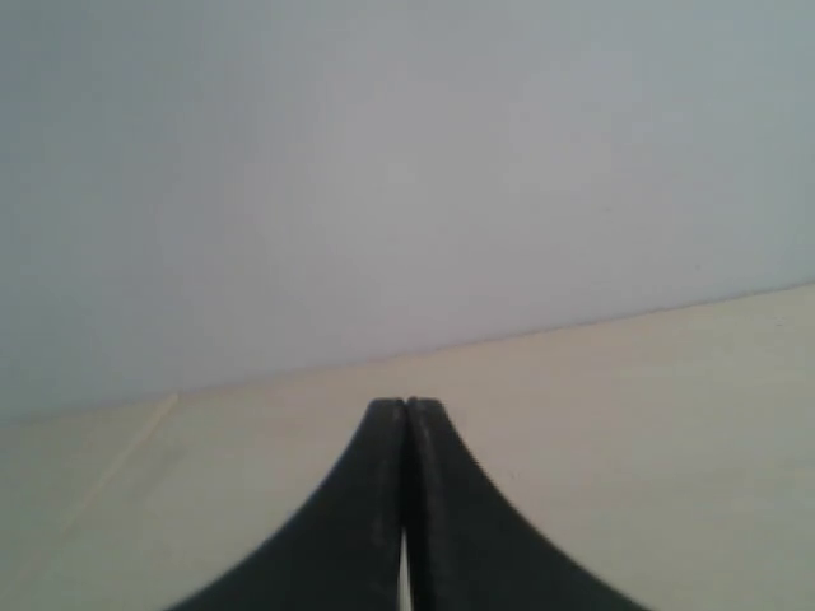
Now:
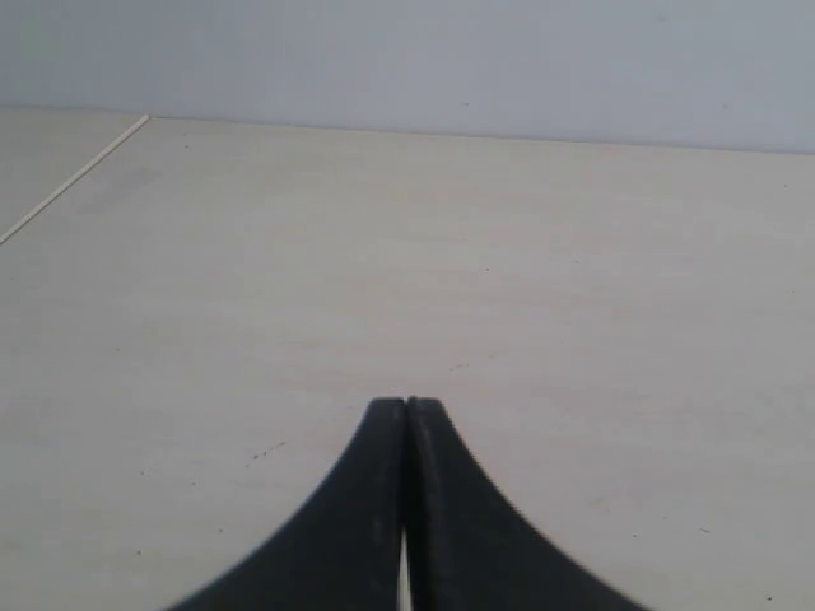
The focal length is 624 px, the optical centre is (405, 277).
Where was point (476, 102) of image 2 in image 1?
[471, 314]
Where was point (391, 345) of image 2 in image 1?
hidden
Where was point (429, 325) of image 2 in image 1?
hidden
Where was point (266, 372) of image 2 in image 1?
out of view
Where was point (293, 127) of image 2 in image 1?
[313, 376]
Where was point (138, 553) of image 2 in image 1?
out of view
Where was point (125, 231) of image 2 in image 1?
[170, 522]
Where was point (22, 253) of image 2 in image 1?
[77, 569]
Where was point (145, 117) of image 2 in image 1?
[179, 399]
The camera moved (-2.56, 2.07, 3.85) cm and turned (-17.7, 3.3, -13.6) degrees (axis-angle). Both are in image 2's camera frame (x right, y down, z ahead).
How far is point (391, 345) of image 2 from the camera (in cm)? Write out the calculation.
Same point in image 1: hidden, so can't triangulate
Depth by eye ~ 40.0 cm
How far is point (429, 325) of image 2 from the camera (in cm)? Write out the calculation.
Same point in image 1: hidden, so can't triangulate
Depth by eye ~ 41.6 cm
